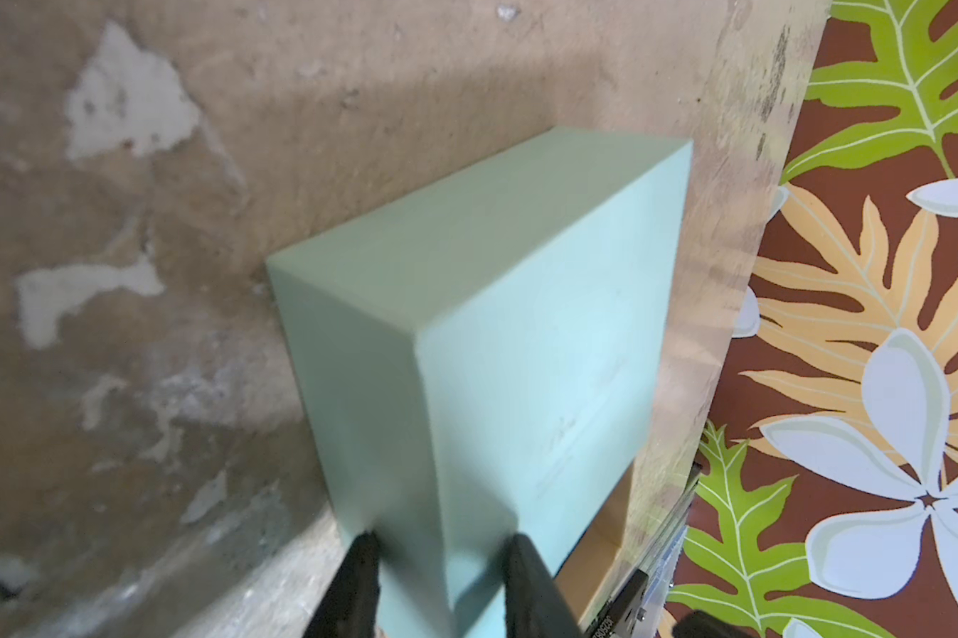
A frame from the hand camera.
What would it take, sideways and vertically, for the arm to point at the teal box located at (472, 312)?
Answer: 4 millimeters to the right and 57 millimeters up
